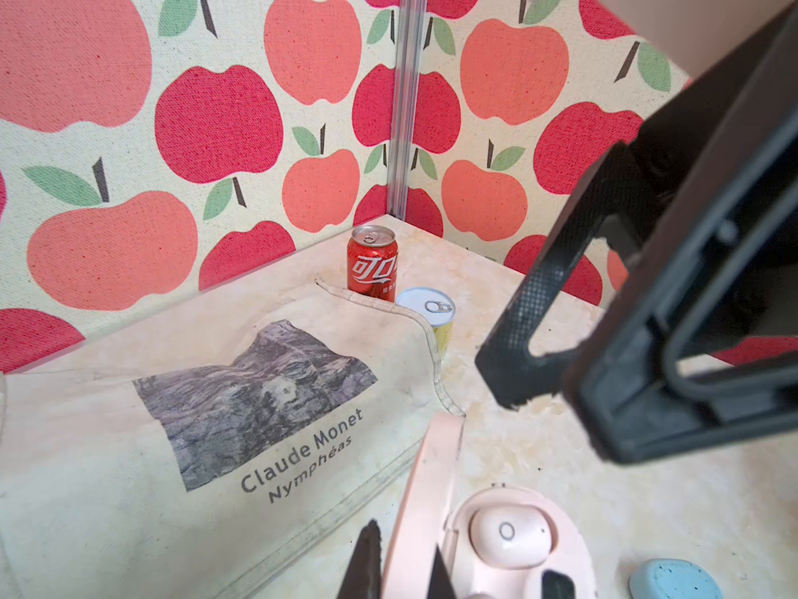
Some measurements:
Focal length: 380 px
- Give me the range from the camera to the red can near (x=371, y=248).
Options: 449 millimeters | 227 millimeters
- 449 millimeters
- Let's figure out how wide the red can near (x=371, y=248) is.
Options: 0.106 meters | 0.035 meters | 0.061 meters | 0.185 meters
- 0.061 meters
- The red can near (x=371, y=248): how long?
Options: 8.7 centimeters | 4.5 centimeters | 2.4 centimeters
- 8.7 centimeters
